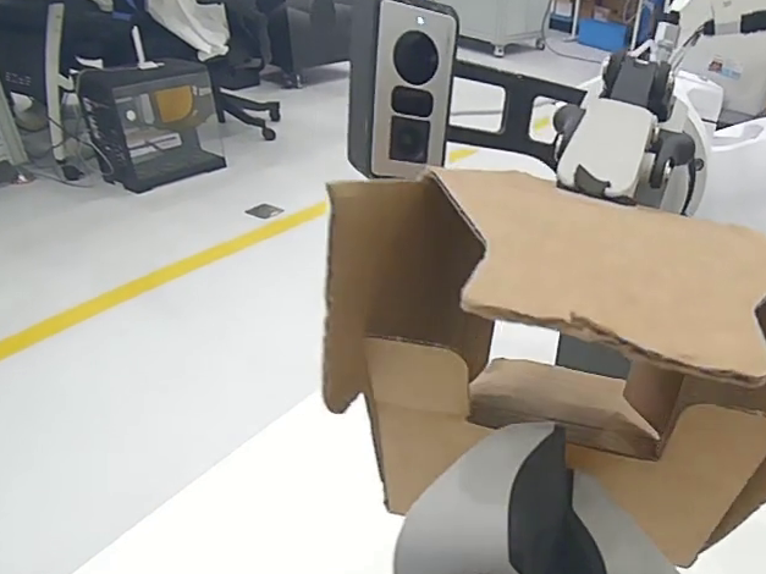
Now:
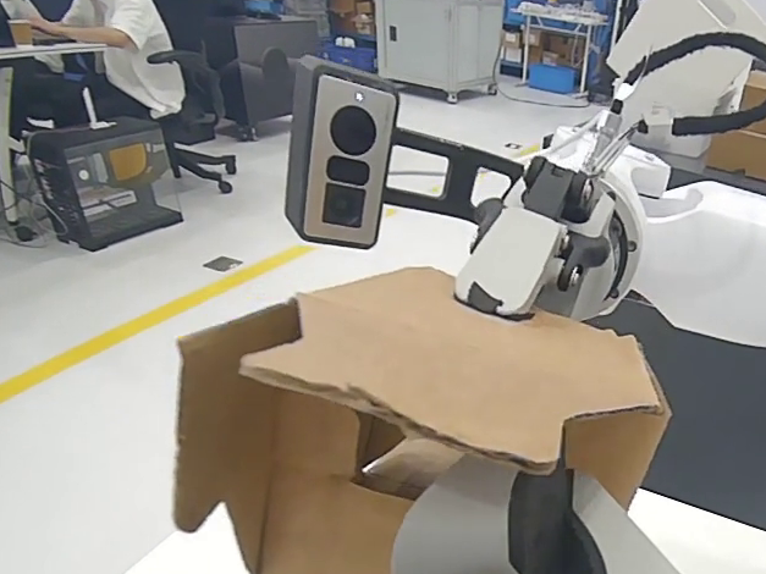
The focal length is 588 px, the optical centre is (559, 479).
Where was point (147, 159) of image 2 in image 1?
[193, 102]
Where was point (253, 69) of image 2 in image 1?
[300, 13]
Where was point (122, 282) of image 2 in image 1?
[165, 225]
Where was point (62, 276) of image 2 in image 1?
[108, 216]
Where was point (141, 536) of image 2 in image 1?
[178, 474]
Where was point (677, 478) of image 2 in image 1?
hidden
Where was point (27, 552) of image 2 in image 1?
[69, 484]
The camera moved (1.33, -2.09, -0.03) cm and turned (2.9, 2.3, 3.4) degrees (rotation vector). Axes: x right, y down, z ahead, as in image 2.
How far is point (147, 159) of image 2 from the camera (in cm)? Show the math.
In image 1: (193, 102)
Lens distortion: too large to triangulate
Depth by eye: about 250.6 cm
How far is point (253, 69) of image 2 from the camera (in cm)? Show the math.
In image 1: (300, 13)
Lens distortion: too large to triangulate
Depth by eye: about 344.4 cm
